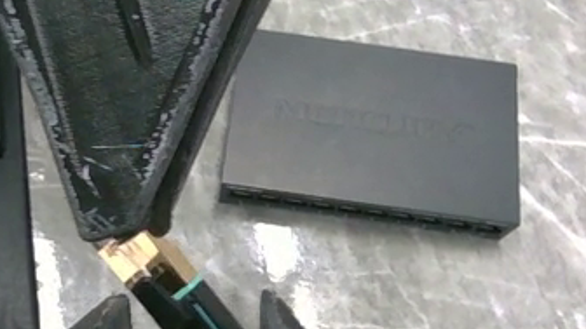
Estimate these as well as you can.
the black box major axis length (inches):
6.2
